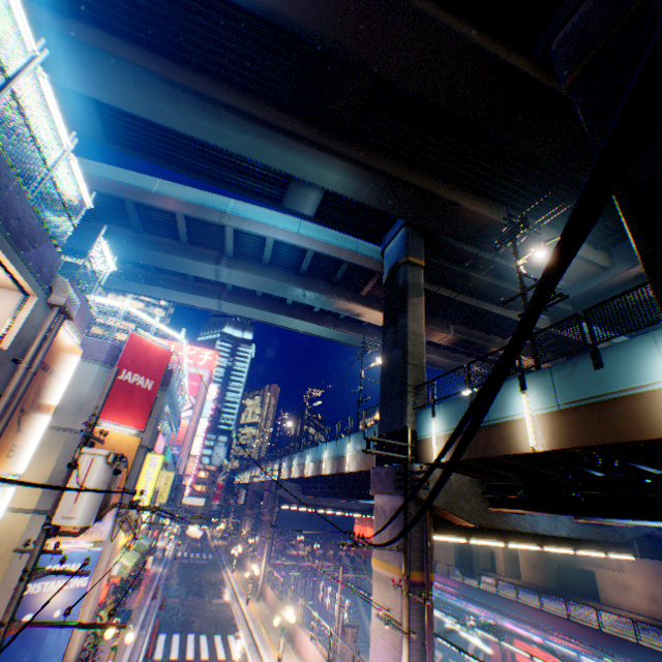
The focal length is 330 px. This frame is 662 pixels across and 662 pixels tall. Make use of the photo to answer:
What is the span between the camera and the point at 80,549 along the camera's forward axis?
44.2 feet

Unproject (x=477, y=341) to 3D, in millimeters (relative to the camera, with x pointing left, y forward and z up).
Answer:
(-14772, 33406, -1096)

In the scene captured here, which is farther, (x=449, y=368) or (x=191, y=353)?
(x=191, y=353)

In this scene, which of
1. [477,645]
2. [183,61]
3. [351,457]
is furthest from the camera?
[477,645]

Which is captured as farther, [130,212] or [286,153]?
[130,212]

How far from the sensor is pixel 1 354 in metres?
8.36

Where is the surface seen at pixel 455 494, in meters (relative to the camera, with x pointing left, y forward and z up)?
(-5.75, 15.27, -7.57)

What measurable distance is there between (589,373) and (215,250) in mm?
25766

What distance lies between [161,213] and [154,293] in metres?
9.65

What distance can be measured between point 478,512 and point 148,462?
16453mm

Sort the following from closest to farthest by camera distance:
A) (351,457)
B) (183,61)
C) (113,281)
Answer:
(183,61) → (351,457) → (113,281)

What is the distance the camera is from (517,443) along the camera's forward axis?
11.1 metres

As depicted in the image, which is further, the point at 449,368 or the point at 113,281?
the point at 449,368

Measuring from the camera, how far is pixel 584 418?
366 inches

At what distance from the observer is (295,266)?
28.1m

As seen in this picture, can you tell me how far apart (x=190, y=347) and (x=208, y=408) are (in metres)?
12.9

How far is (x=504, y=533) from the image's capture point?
16.9m

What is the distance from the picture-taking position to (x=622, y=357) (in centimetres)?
877

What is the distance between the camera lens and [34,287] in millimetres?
8938

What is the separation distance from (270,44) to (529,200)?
687 inches

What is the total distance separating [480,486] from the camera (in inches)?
626

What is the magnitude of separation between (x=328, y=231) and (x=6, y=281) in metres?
21.4

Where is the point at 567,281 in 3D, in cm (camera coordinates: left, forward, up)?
(-1825, 2556, 379)
